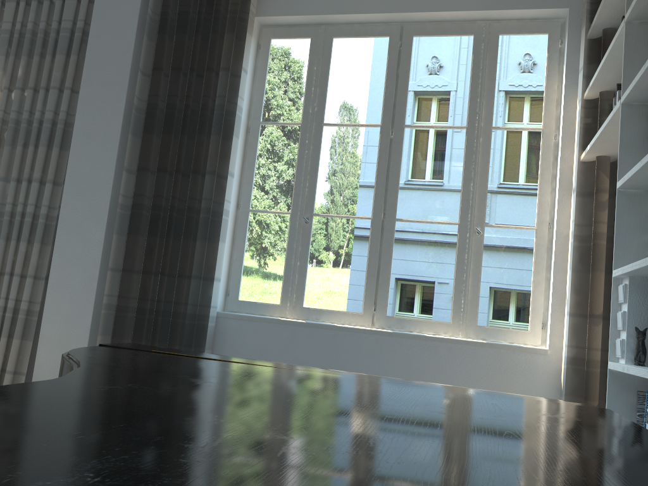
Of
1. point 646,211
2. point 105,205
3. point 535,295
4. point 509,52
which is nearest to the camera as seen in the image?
point 646,211

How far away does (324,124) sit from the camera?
3680 millimetres

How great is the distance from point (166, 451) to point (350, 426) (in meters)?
0.29

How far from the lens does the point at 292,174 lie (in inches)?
145

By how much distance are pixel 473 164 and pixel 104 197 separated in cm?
241

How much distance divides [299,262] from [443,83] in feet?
4.77

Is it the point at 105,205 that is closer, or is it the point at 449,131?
the point at 449,131

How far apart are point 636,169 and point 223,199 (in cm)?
241

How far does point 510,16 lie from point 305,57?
132 centimetres

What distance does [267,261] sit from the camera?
3.65 metres

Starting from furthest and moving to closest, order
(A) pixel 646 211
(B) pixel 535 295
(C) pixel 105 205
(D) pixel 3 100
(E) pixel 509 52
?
(D) pixel 3 100 → (C) pixel 105 205 → (E) pixel 509 52 → (B) pixel 535 295 → (A) pixel 646 211

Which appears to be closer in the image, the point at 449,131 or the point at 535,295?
the point at 535,295

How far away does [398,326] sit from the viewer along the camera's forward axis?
339 cm

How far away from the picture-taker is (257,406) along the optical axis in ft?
2.73

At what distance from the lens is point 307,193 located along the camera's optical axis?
3644 mm

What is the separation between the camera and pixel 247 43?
3.66 m

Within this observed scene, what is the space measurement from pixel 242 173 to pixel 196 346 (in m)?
1.18

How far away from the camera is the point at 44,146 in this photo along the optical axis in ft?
12.9

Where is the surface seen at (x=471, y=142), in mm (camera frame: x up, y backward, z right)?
(662, -3440, 902)

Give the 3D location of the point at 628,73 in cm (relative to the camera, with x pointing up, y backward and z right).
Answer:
(75, -238, 129)

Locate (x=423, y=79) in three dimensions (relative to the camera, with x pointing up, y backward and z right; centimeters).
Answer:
(109, -357, 63)

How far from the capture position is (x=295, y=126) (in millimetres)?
3734

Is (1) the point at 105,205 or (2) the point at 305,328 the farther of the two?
(1) the point at 105,205
